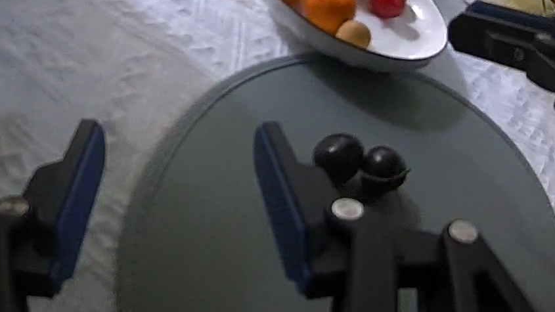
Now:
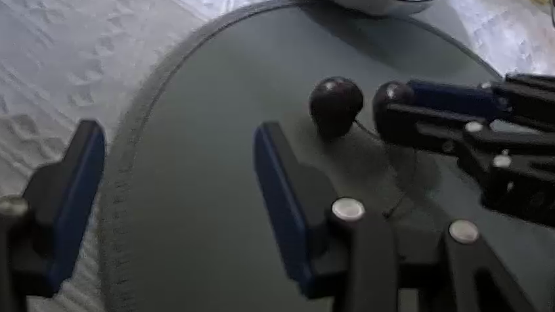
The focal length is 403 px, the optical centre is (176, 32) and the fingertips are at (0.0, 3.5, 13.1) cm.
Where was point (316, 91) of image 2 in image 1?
[319, 145]
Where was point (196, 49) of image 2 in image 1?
[207, 111]
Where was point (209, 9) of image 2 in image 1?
[218, 68]
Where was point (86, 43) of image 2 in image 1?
[100, 103]
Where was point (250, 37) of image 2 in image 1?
[259, 96]
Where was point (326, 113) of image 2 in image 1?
[329, 164]
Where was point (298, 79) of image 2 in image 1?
[303, 136]
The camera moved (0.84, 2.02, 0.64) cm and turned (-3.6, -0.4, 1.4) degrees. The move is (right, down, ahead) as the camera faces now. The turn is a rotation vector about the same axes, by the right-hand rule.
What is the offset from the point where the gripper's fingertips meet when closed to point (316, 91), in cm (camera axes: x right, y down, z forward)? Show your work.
Match in image 1: (319, 145)
Lens distortion: too large to triangulate
Estimated depth ≈ 18.4 cm
Right of the camera ≈ 6.7 cm
Down from the camera ≈ 2.9 cm
Offset = (right, down, depth) - fingertips = (6.7, 2.9, 18.4) - (0.0, 3.5, 13.1) = (6.7, -0.6, 5.3) cm
Is that point where the fingertips would close? no
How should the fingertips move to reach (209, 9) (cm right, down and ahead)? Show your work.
Match in image 1: (218, 68)
Lens distortion: small
Corrected for the turn = (218, 68) rotated by (3.6, 0.4, -1.4) degrees = (221, 42)
Parallax in y = 42 - 9 = 33 px
Pixels from centre = 42 - 32 = 10 px
Depth = (focal length · move down - pixels from centre · move ahead) / parallax = (403 · 2.02 - 10 · 0.64) / 33 = (814.06 - 6.4) / 33 = 807.66 / 33 = 24.5 cm
Right of the camera = (x - centre x) · depth / focal length = (209 - 176) · 24.5 / 403 = 2.0 cm
Down from the camera = (y - centre y) · depth / focal length = (9 - 32) · 24.5 / 403 = -1.4 cm
Offset = (right, down, depth) - fingertips = (2.0, -1.4, 24.5) - (0.0, 3.5, 13.1) = (2.0, -4.9, 11.4) cm
Is that point where the fingertips would close? no
